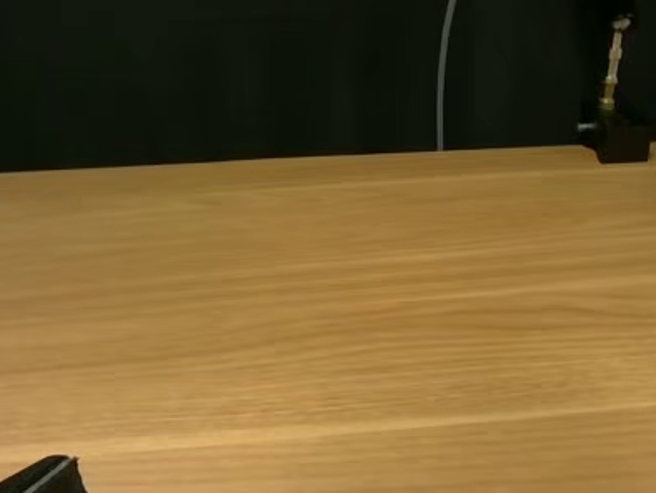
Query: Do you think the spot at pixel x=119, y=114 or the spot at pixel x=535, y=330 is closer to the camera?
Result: the spot at pixel x=535, y=330
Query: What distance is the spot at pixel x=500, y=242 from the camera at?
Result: about 0.456 meters
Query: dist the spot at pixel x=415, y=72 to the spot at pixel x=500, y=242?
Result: about 0.273 meters
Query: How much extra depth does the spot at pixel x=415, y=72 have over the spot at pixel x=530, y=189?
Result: about 0.132 meters
